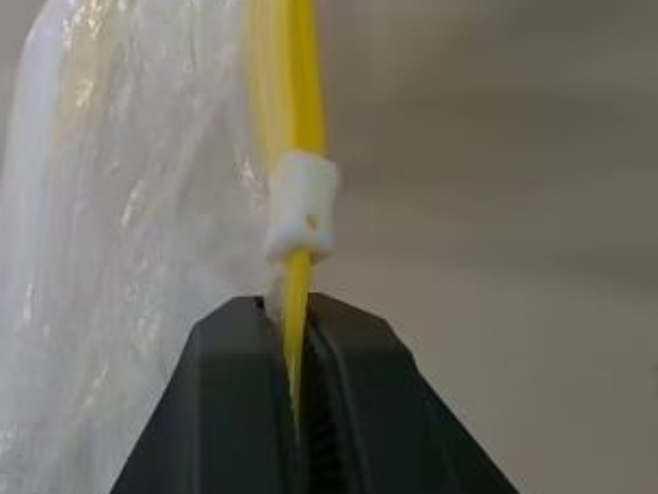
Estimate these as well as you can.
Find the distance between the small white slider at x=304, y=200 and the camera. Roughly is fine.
4 in

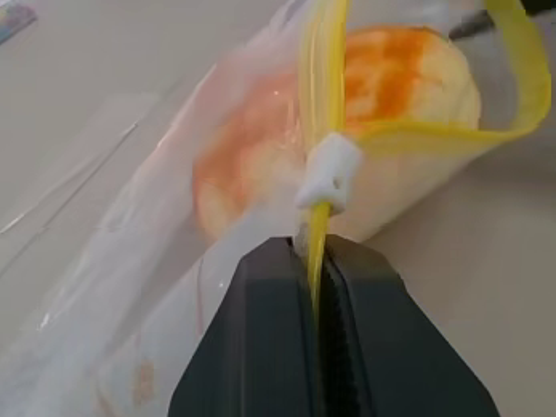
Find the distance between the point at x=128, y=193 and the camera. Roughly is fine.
10 in

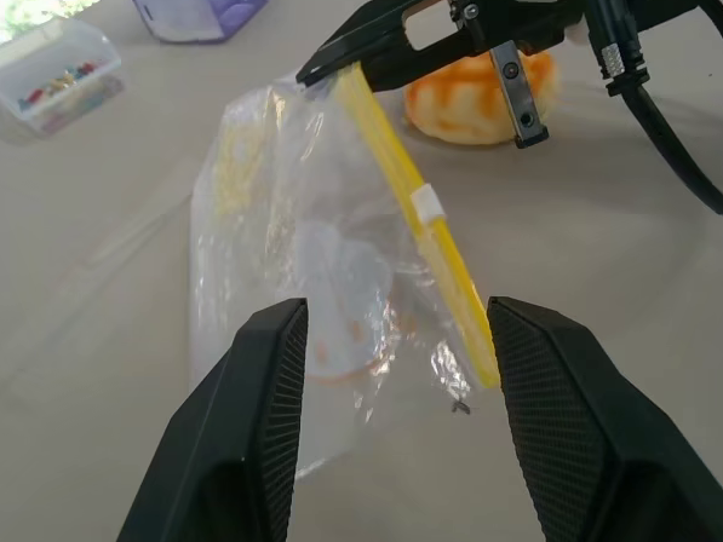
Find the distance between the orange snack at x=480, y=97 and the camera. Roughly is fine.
11 in

